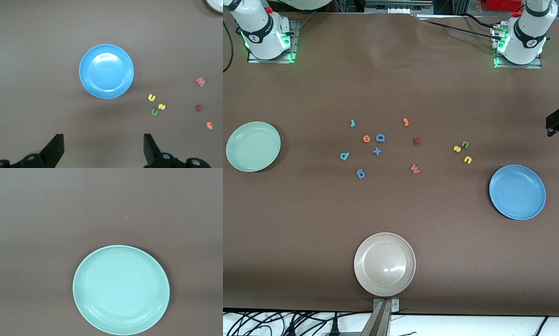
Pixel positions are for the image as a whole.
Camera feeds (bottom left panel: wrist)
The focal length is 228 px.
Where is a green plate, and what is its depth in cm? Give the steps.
Pixel: (121, 289)
Opposite edges: (73, 290), (169, 290)
Size in pixels = 169 - 73 = 96 px
Physical size ≈ 19.8 cm
Depth = focal length * physical size / size in pixels = 228 * 19.8 / 96 = 47.0 cm
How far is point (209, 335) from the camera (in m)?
0.502
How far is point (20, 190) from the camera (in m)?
0.435
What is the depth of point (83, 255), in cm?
46.8
